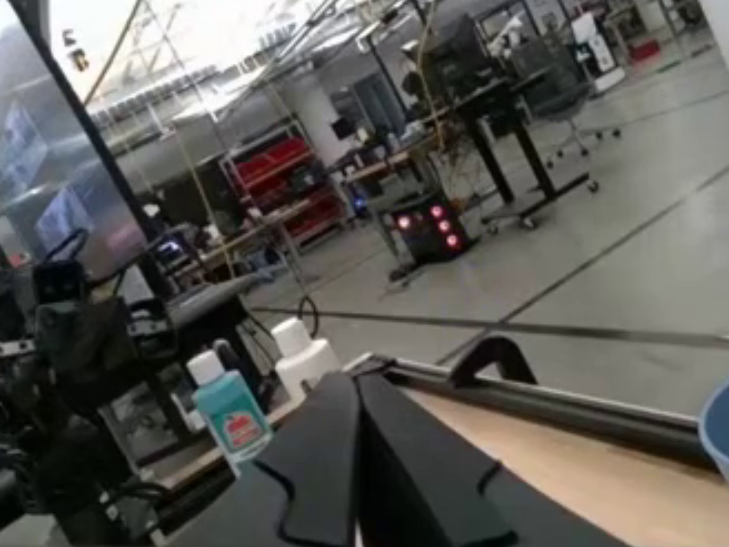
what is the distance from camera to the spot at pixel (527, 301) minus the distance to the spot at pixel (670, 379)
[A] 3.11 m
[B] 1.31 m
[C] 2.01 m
[B]
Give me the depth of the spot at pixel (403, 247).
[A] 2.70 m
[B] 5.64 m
[B]
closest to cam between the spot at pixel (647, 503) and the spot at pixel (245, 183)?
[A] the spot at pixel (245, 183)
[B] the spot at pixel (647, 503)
[B]
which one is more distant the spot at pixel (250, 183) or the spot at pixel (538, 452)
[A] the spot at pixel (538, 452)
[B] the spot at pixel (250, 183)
[B]
